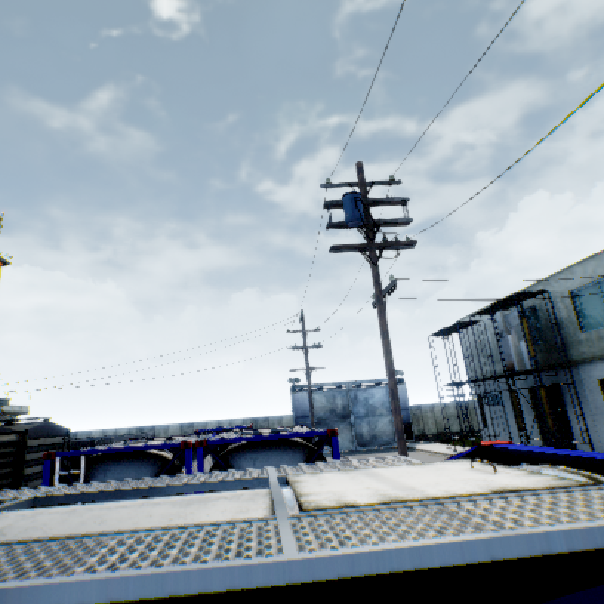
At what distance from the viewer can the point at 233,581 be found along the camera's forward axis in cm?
139

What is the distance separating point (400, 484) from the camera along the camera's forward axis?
8.50 ft

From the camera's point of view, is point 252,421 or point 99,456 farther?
point 252,421

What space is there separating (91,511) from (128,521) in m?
0.37

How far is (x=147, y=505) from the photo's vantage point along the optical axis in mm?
2576

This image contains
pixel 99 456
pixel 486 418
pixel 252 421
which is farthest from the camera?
pixel 252 421

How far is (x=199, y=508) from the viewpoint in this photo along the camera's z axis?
2428 millimetres

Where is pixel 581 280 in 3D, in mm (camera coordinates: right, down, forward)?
(15001, -1359, 26553)

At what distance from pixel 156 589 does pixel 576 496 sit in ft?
5.27

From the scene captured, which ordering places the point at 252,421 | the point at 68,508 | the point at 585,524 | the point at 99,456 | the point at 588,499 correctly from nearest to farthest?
1. the point at 585,524
2. the point at 588,499
3. the point at 68,508
4. the point at 99,456
5. the point at 252,421

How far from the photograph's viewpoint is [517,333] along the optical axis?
28539mm

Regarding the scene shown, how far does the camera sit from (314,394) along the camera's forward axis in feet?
161

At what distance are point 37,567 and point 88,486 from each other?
2311 millimetres

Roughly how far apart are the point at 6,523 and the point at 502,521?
87.6 inches

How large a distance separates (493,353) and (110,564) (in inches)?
1519

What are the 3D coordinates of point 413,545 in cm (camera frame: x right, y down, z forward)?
(31, 68, 147)

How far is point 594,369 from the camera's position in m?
26.8

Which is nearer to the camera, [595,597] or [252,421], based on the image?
[595,597]

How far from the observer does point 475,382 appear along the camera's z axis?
127 ft

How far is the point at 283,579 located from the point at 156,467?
9567 millimetres

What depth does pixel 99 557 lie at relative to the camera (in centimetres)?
160

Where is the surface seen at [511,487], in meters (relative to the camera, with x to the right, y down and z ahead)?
(0.92, 0.80, 2.28)
